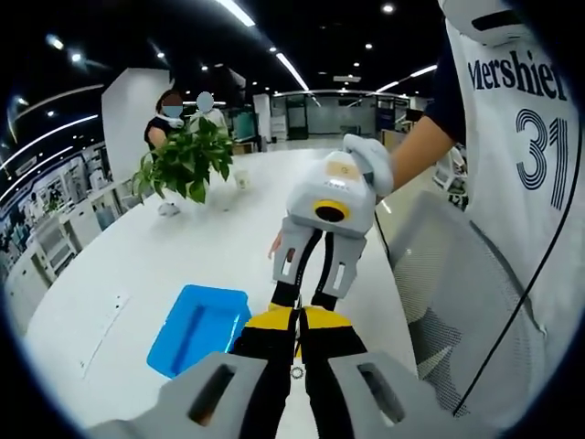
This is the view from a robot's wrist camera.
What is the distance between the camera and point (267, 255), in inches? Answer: 16.9
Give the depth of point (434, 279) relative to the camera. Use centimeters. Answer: 25.3
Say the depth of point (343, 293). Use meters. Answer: 0.164
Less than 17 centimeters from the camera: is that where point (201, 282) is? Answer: no
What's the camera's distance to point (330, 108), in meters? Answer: 5.267
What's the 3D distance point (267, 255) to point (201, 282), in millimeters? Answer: 161
